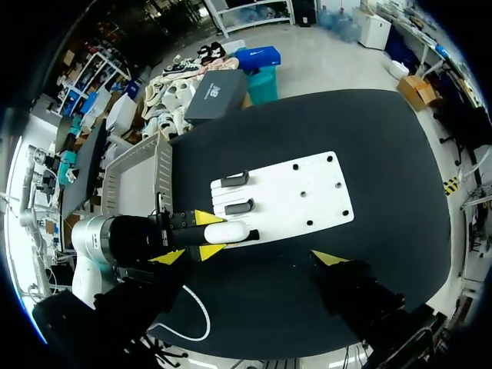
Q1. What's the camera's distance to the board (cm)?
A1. Estimated at 33.0 centimetres.

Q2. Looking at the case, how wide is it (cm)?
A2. About 2.3 centimetres across.

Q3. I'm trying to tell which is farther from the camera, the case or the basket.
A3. The basket, I'd say.

